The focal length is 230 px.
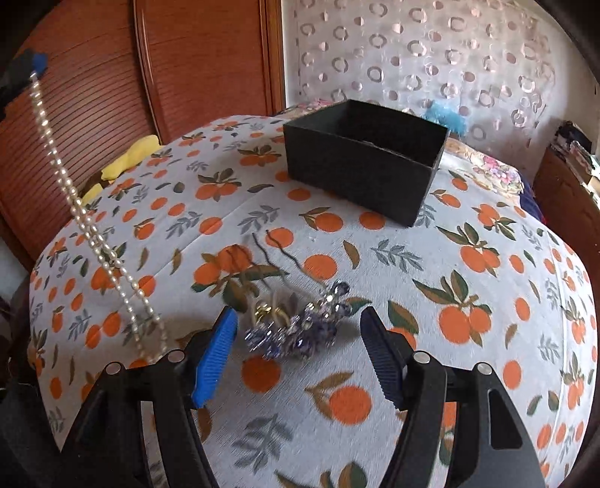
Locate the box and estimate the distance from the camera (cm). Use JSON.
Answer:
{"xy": [360, 165], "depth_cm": 16.0}

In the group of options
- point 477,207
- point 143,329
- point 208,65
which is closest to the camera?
point 143,329

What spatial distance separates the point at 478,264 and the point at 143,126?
1.018m

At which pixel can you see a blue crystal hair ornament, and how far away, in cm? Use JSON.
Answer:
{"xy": [300, 330], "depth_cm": 11.0}

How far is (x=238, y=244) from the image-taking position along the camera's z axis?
0.168 meters

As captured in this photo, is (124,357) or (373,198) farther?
(373,198)

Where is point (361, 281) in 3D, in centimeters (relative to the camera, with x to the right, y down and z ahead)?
(4.0, 1.8, 14.3)

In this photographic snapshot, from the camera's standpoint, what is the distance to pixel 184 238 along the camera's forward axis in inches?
6.92

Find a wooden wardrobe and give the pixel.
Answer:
[188,64]

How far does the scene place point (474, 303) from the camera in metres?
0.124

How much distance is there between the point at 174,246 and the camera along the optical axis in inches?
6.72

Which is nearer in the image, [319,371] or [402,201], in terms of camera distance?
[319,371]

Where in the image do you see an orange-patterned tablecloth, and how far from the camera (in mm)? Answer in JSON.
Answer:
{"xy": [450, 300], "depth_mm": 128}

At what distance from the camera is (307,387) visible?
104mm

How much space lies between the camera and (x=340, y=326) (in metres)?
0.125

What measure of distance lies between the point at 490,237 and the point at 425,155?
11.3cm

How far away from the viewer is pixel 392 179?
0.150m

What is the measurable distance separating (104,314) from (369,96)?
85.78 inches

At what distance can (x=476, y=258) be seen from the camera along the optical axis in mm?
147

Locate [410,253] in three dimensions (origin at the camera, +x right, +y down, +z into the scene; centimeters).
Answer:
(8.1, 0.0, 15.5)

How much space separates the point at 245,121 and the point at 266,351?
378 mm
